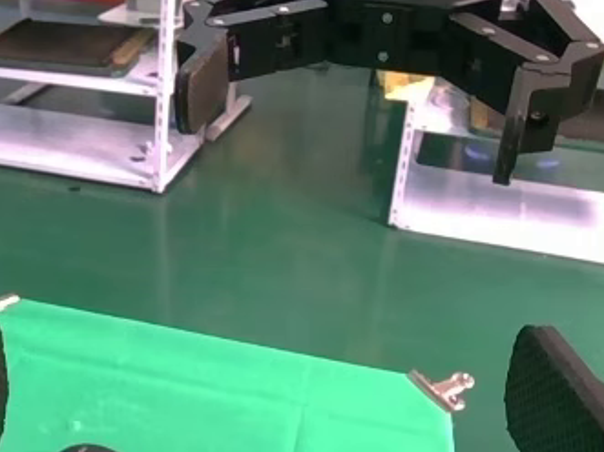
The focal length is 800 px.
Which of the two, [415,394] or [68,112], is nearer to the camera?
[415,394]

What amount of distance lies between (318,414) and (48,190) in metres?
2.06

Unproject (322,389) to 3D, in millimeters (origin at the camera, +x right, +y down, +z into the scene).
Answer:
(21, 183, 881)

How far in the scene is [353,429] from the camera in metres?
0.83

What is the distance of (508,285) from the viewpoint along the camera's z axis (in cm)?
241.4

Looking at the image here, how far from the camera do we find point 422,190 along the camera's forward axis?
2824 millimetres

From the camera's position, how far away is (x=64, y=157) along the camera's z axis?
111.27 inches

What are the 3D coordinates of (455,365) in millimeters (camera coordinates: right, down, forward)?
(382, 357, 2040)

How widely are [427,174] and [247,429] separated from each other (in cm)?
223.1

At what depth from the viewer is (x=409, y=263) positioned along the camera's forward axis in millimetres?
2466

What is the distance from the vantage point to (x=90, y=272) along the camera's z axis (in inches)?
88.22

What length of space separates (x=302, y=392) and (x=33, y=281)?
150.1 centimetres

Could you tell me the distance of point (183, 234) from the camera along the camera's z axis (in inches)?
98.56

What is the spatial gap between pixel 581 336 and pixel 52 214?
1625mm

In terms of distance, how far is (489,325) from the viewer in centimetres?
221.1

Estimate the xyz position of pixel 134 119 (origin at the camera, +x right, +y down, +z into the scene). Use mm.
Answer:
(-693, -434, 3248)

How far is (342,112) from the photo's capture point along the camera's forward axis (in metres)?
3.61

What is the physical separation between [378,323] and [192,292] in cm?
52.0

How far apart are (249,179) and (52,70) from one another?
0.79 m
